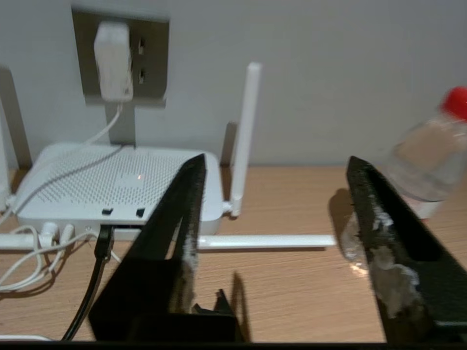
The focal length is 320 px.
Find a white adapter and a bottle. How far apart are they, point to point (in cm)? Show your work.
White adapter: at (112, 51), depth: about 25.0 cm
Bottle: at (426, 163), depth: about 27.1 cm
Gap across the image: about 27.6 cm
Depth gap = 27.1 - 25.0 = 2.1 cm
Total distance = sqrt(gap across the image^2 + depth gap^2) = sqrt(27.6^2 + 2.1^2) = 27.7 cm
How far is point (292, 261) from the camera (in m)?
0.348
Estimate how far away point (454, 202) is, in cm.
49.6
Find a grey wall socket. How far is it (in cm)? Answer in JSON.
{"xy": [149, 30], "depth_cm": 28.5}
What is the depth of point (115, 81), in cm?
26.6
